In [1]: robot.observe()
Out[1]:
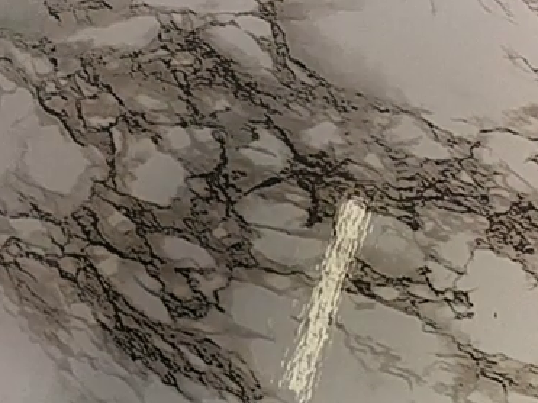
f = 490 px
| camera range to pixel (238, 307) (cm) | 17.6 |
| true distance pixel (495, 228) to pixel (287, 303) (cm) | 9.4 |
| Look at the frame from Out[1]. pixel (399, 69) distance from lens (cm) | 21.1 |
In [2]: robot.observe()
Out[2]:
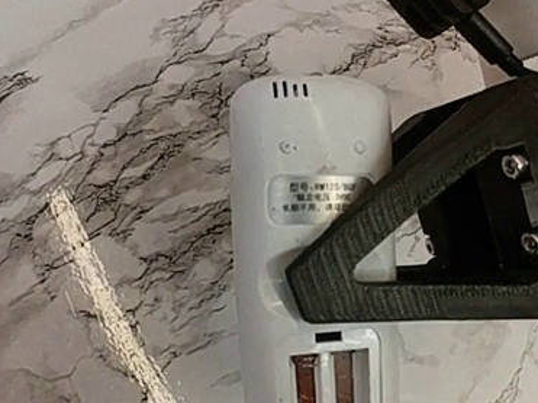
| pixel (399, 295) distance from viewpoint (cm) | 11.4 |
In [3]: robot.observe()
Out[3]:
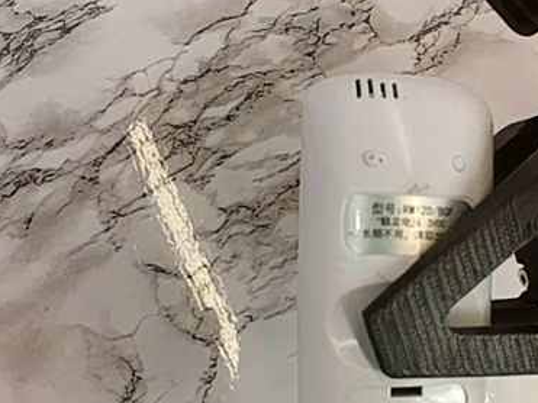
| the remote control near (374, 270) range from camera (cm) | 9.4 |
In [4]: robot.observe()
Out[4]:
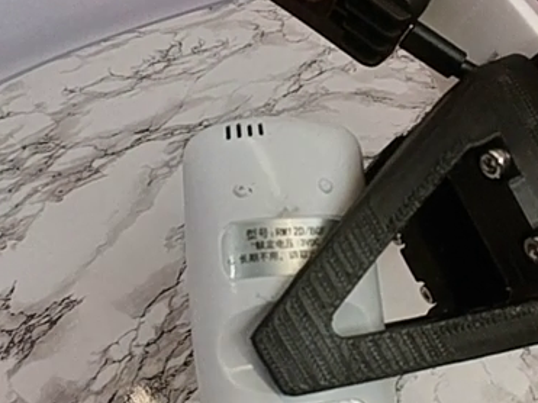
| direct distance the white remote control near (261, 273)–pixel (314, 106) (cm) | 39.6 |
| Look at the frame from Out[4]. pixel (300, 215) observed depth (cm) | 10.5 |
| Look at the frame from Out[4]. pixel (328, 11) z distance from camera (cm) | 13.6 |
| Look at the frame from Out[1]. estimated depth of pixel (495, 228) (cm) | 19.2 |
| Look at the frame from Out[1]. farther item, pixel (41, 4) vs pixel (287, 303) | pixel (41, 4) |
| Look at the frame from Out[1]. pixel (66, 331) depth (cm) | 16.9 |
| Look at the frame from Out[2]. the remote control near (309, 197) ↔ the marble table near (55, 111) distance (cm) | 19.1 |
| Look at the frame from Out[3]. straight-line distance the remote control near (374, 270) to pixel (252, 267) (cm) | 12.1 |
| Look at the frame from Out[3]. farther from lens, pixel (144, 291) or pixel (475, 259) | pixel (144, 291) |
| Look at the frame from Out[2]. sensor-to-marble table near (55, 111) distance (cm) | 25.2 |
